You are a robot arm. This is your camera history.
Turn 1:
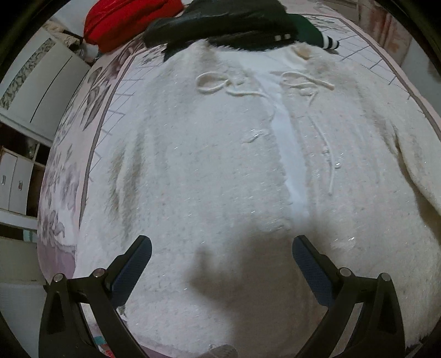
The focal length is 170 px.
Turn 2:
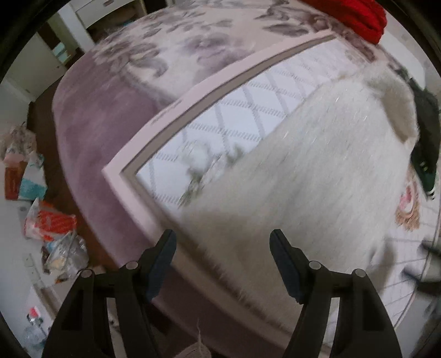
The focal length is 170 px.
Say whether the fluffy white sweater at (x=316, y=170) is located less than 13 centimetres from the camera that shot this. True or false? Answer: False
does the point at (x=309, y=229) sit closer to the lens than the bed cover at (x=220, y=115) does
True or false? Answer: True
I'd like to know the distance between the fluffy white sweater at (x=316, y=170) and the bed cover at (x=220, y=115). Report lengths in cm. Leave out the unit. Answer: 17.9
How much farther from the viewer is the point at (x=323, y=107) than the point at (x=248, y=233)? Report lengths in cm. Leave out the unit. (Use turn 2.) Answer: 3.8
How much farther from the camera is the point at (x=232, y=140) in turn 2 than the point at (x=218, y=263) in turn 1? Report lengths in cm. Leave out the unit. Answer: 5.4
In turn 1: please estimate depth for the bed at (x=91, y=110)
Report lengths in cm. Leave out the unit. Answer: 43.3
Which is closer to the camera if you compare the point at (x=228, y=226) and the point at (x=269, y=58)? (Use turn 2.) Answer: point at (x=228, y=226)
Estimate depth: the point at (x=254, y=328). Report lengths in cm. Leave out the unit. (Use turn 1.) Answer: 15.9
